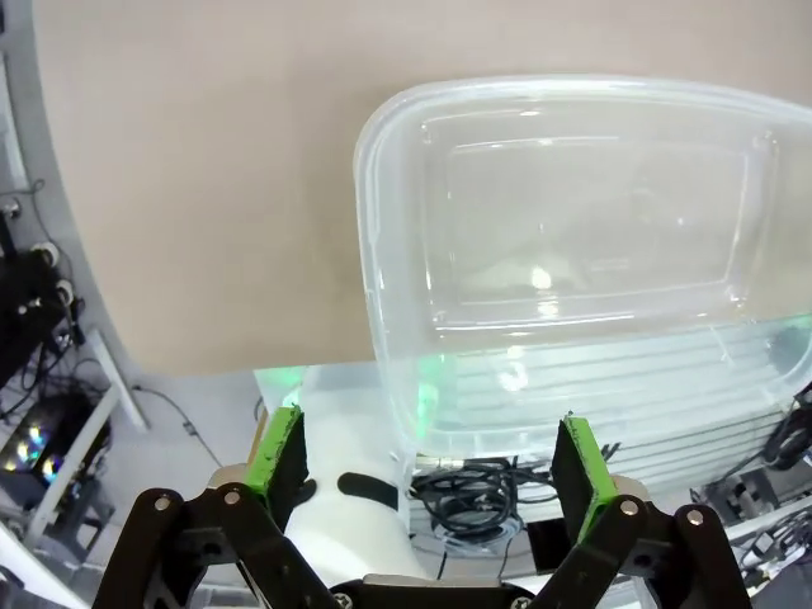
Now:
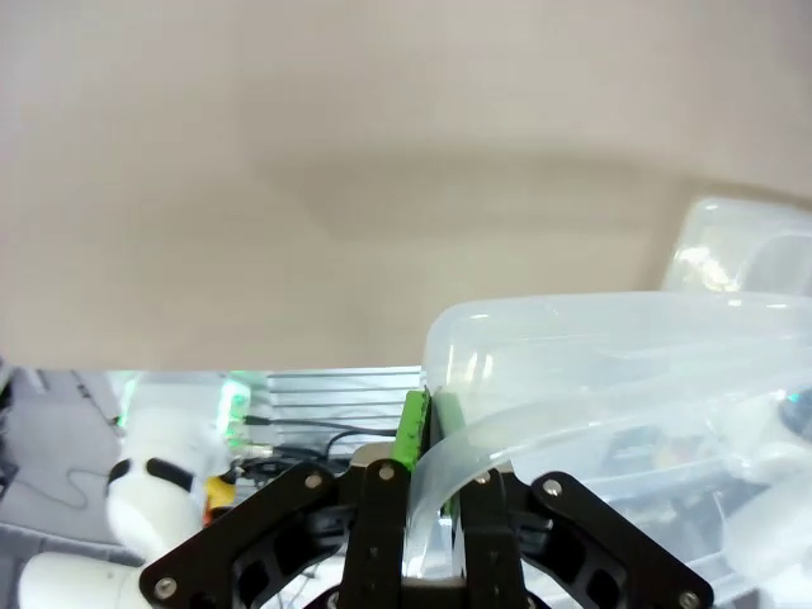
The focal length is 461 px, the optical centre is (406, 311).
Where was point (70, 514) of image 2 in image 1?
hidden
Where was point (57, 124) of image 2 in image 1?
[254, 37]
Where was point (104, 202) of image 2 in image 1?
[319, 132]
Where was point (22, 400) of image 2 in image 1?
[121, 440]
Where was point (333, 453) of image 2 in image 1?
[521, 461]
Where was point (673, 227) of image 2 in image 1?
out of view
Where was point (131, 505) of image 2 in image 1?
[326, 532]
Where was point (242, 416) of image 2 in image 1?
[433, 422]
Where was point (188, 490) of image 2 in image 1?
[394, 507]
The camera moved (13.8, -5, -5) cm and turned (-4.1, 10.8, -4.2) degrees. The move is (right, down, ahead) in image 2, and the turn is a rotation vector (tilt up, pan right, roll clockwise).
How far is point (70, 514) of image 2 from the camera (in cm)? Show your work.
Match in image 1: hidden, so can't triangulate
Depth by eye ≈ 213.6 cm
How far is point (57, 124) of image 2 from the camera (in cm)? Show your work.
Match in image 1: (254, 37)
Lens distortion: too large to triangulate
Depth by eye ≈ 25.0 cm
